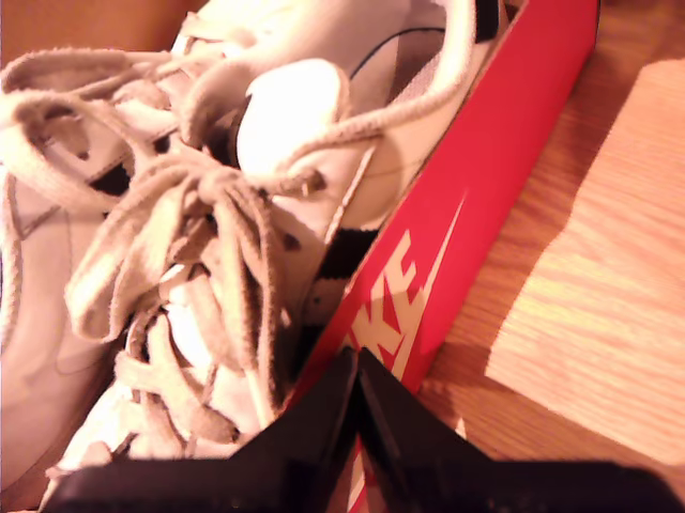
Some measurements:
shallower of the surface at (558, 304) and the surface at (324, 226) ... the surface at (324, 226)
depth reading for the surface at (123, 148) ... 13.5 cm
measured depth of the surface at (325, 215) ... 11.6 cm
